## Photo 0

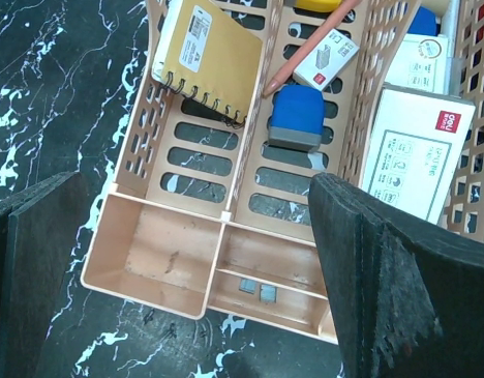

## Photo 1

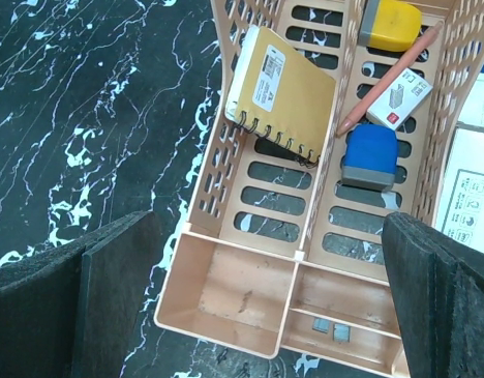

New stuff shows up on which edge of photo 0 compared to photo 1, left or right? right
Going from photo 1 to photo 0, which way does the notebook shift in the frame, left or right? left
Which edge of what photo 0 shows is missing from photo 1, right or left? right
